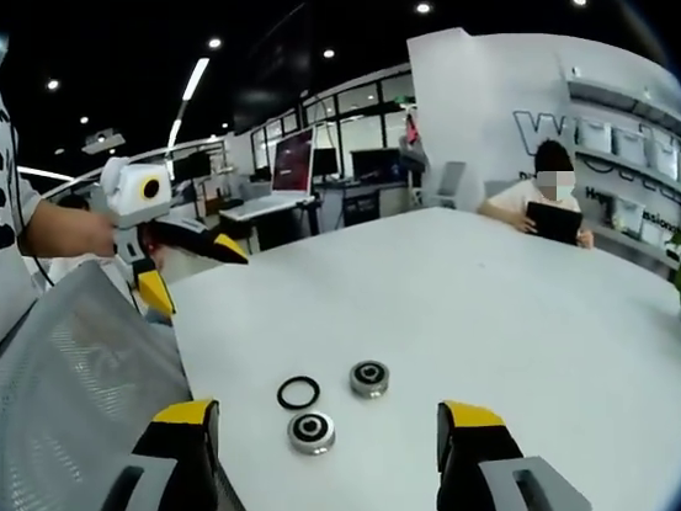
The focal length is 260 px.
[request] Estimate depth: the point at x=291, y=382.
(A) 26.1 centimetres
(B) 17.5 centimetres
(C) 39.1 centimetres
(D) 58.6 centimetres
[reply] A
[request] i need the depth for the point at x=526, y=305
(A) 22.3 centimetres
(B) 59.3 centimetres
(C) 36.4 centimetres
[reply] C
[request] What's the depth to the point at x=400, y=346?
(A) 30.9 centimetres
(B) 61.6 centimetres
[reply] A
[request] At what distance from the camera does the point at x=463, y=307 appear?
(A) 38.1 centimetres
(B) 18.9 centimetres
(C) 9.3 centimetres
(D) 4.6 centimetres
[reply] A
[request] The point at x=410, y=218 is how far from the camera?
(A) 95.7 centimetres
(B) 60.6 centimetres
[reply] A
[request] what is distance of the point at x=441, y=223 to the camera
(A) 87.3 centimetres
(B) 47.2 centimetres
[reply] A
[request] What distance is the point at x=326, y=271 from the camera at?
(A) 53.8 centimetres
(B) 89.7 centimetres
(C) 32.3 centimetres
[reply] A
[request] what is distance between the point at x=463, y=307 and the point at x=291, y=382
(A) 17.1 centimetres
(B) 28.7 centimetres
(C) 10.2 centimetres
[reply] B
